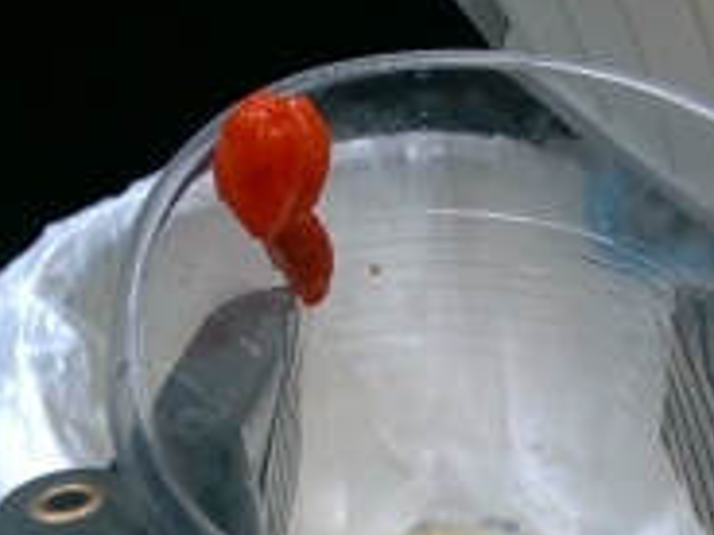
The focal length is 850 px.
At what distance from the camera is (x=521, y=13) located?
0.916ft

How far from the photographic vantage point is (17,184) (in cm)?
113.8

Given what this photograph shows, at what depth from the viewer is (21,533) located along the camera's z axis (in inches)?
2.69

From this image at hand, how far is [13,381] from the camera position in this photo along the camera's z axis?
0.718 feet

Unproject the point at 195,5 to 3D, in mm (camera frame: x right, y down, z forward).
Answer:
(-194, -320, 1054)

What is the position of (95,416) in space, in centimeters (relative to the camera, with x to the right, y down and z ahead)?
(-6.7, 3.9, 22.1)

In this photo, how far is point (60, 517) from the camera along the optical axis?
0.231ft

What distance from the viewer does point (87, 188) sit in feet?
3.85

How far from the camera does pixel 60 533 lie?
2.68 inches

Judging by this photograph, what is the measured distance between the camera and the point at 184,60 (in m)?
1.09

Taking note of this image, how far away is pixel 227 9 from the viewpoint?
1.07 meters
